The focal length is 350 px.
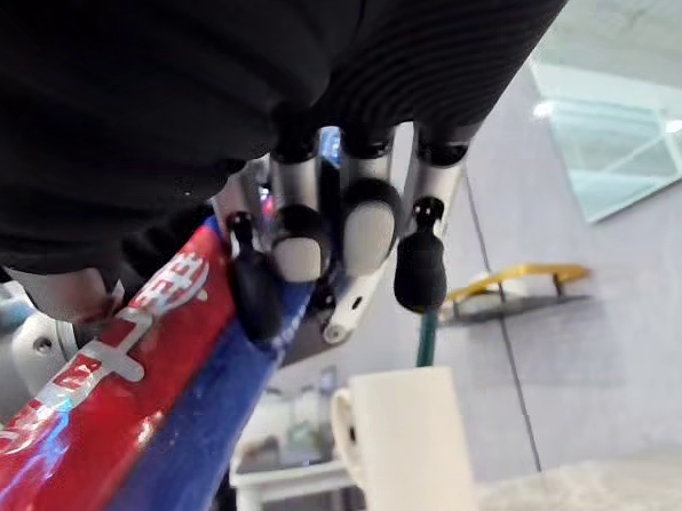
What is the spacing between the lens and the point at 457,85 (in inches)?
3.02

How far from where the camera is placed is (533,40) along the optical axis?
71 mm

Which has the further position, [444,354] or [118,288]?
[444,354]

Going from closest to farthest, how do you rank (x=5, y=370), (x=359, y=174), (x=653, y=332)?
1. (x=359, y=174)
2. (x=5, y=370)
3. (x=653, y=332)

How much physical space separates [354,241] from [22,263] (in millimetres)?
88

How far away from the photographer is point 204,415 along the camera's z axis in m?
0.102

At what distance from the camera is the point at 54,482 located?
75 mm

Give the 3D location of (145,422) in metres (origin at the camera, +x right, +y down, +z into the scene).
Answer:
(-0.053, 0.045, 0.091)

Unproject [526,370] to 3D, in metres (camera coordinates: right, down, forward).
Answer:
(0.318, 0.199, 0.601)

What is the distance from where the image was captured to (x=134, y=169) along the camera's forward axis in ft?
0.182

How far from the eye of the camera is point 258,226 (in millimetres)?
126

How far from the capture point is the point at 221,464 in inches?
4.09

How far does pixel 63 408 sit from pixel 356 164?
0.106m

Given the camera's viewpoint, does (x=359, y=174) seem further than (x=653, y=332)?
No

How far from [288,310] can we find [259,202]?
4.3cm

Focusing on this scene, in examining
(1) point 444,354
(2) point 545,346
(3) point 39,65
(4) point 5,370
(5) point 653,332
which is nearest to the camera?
(3) point 39,65

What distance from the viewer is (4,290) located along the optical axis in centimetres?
19.1

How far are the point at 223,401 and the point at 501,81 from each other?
11.6 centimetres

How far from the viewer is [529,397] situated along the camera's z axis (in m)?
0.593

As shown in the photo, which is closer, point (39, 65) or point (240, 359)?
point (39, 65)

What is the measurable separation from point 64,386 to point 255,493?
0.930 m

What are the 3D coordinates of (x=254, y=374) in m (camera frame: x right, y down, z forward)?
(-0.031, 0.042, 0.121)

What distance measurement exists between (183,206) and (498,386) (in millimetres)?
732
